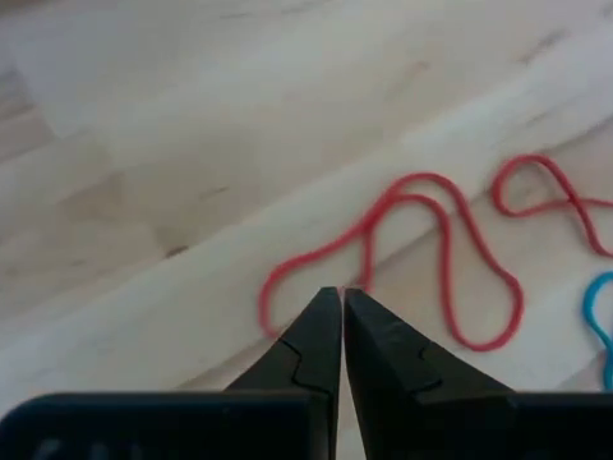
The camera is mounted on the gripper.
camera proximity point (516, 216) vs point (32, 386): Point (32, 386).
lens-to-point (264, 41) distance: 12.9cm.
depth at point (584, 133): 17.0cm.
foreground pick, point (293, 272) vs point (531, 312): Point (293, 272).
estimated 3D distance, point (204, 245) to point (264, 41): 6.7cm.
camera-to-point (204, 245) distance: 13.2cm.
